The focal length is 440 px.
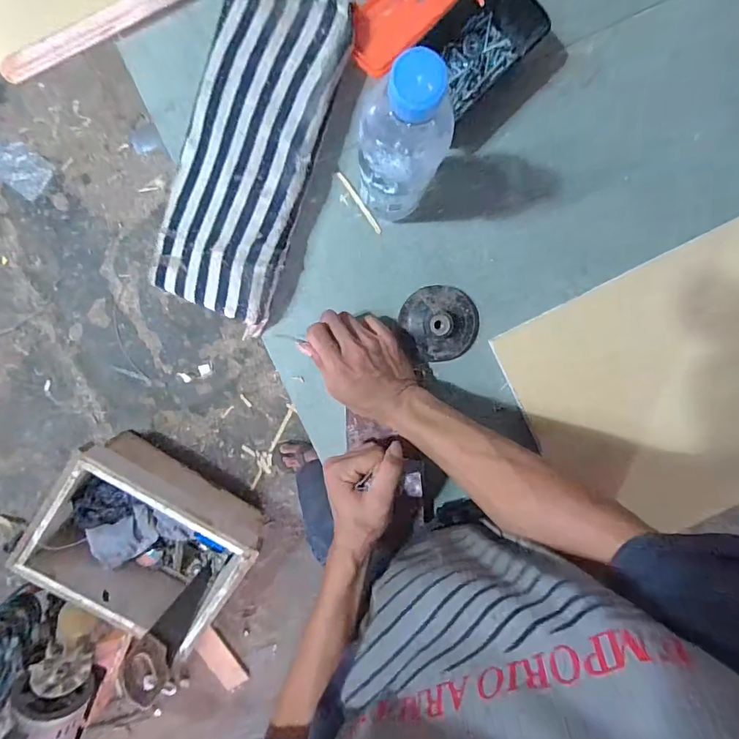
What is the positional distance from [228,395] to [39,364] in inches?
22.52

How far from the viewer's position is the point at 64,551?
1200 mm

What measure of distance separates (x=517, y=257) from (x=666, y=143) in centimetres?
19.6

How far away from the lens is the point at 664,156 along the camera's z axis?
1.554 feet

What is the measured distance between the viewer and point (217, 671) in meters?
1.464

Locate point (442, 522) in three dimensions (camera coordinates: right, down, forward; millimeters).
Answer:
(76, 160, 462)

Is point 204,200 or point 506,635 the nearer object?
point 506,635

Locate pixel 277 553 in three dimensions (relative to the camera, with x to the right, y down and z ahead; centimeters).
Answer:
(-30.2, 60.6, 145.1)

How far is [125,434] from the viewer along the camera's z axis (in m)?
1.274

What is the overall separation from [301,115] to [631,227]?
36.0cm

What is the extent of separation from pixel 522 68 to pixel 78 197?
127.5 centimetres

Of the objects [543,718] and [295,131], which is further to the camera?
[295,131]

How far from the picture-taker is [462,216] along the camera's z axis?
0.487 meters

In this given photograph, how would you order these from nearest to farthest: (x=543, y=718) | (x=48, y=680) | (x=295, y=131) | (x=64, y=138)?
1. (x=543, y=718)
2. (x=295, y=131)
3. (x=48, y=680)
4. (x=64, y=138)

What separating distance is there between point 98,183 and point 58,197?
12.2cm

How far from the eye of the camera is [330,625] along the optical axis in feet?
1.312

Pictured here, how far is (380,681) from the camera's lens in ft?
1.056

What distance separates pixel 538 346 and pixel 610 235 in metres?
0.137

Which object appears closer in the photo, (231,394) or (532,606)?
(532,606)

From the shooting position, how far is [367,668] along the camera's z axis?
0.337m

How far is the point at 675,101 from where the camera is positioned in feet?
1.556

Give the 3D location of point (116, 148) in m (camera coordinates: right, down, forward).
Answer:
(-0.700, -0.613, 1.219)

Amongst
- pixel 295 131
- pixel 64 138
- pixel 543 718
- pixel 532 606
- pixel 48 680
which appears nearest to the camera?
pixel 543 718
